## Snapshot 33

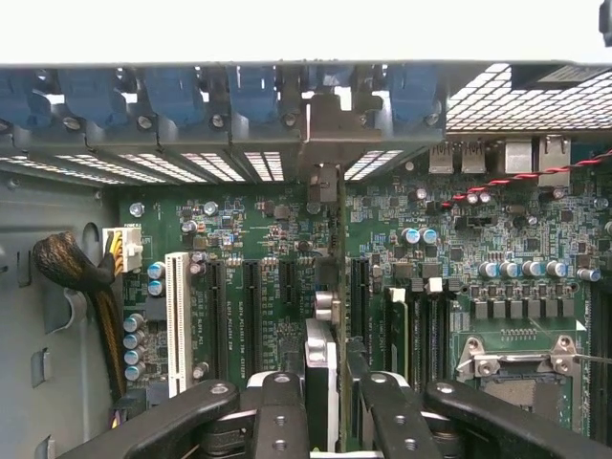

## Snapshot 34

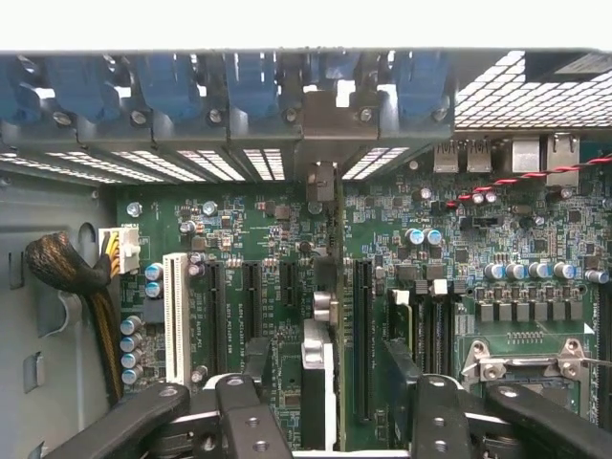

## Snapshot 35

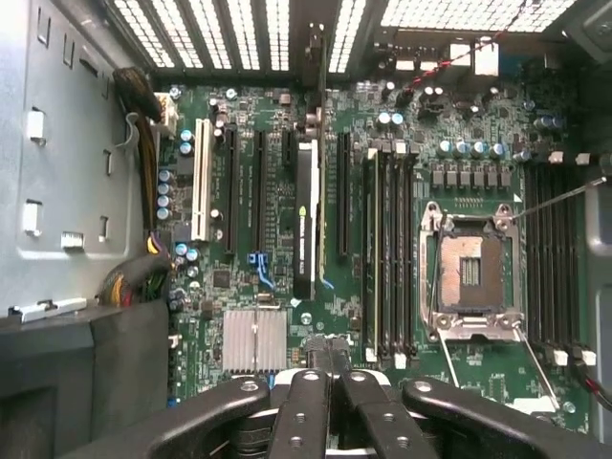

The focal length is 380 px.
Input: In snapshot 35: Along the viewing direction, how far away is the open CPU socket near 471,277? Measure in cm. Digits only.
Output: 27.6
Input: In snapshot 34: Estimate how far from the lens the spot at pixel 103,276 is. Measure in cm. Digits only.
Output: 16.1
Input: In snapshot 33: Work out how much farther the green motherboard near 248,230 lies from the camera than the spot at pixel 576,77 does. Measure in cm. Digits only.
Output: 13.3
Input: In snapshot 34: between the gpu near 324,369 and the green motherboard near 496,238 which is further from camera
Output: green motherboard
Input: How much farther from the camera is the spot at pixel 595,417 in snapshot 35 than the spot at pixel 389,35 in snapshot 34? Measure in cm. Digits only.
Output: 21.0
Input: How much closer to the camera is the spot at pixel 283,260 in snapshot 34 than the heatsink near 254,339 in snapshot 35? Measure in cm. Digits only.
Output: 5.3
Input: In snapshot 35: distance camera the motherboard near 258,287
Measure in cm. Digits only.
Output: 27.1
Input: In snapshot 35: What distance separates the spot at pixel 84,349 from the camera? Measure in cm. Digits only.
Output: 15.1
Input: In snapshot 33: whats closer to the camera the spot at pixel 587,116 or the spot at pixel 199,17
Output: spot at pixel 199,17
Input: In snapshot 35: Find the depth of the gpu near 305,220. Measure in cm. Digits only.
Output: 20.2
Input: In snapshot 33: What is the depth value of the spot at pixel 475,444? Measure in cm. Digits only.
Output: 9.2
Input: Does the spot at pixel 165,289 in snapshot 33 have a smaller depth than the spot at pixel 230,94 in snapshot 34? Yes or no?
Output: No.
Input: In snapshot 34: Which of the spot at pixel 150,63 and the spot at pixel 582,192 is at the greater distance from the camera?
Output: spot at pixel 582,192
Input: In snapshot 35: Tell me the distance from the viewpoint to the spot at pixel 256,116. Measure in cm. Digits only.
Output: 28.1
